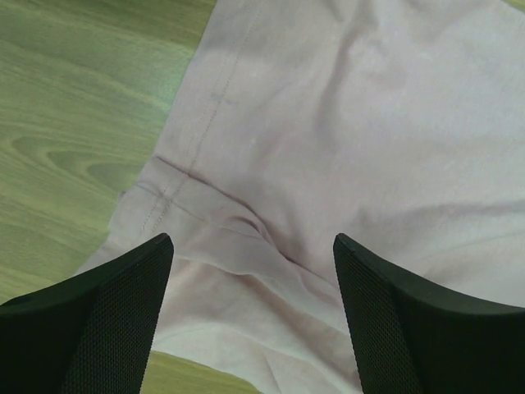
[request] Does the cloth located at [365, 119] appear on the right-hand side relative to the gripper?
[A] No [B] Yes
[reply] B
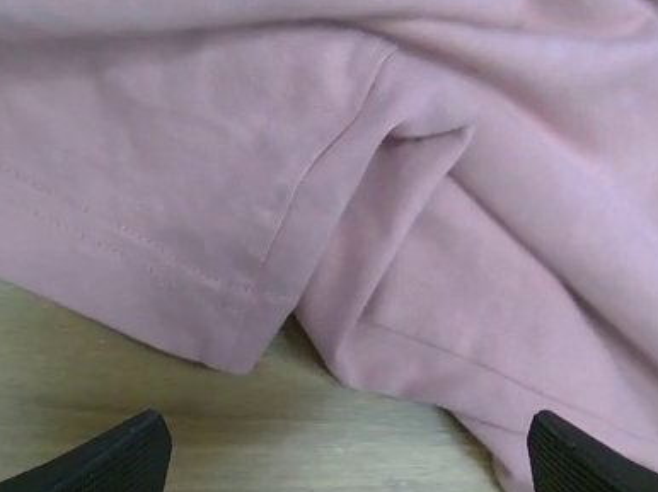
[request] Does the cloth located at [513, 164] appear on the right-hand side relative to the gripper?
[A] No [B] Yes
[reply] B
